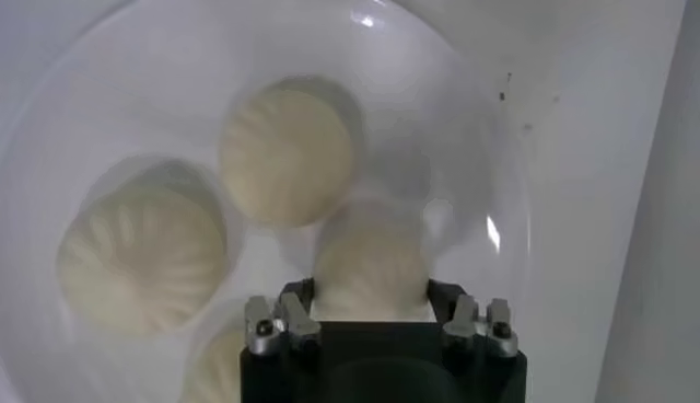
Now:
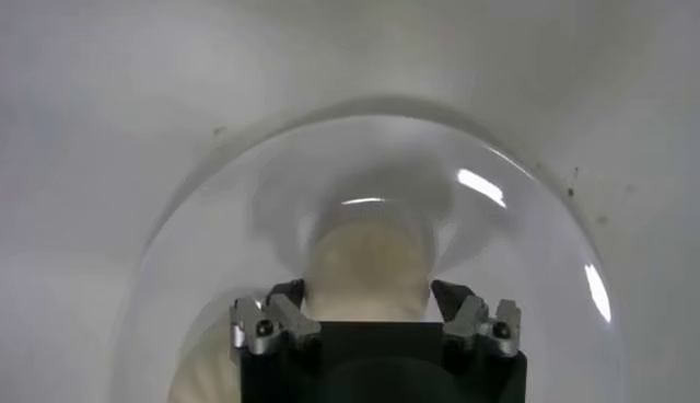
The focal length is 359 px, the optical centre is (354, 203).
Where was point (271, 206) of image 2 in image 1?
[189, 67]
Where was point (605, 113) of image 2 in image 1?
[541, 21]
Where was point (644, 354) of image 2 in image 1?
[550, 254]
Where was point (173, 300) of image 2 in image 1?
[68, 161]
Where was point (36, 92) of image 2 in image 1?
out of view
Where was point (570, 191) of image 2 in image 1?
[501, 95]
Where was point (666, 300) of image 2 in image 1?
[574, 207]
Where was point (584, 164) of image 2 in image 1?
[517, 70]
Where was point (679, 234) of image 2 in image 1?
[592, 147]
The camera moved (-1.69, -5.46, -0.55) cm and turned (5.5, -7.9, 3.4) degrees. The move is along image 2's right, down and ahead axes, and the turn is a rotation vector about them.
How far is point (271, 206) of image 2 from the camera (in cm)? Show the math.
Match in image 1: (189, 67)
Lens distortion: small
Corrected for the turn = (189, 67) rotated by (-5.5, 7.9, -3.4) degrees = (243, 119)
Shift in y = 119 - 206 = -87 px
Pixels from centre = 119 - 203 = -84 px
Depth = (focal length * move down - pixels from centre * move ahead) / shift = (359 * (-5.46) - (-84) * (-0.55)) / (-87) = (-1960.14 - 46.2) / (-87) = -2006.34 / (-87) = 23.1 cm
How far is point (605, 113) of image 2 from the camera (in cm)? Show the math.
Match in image 1: (541, 21)
Lens distortion: small
Corrected for the turn = (541, 21) rotated by (-5.5, 7.9, -3.4) degrees = (587, 37)
Shift in y = 37 - 113 = -76 px
Pixels from centre = 37 - 203 = -166 px
Depth = (focal length * move down - pixels from centre * move ahead) / shift = (359 * (-5.46) - (-166) * (-0.55)) / (-76) = (-1960.14 - 91.3) / (-76) = -2051.44 / (-76) = 27.0 cm
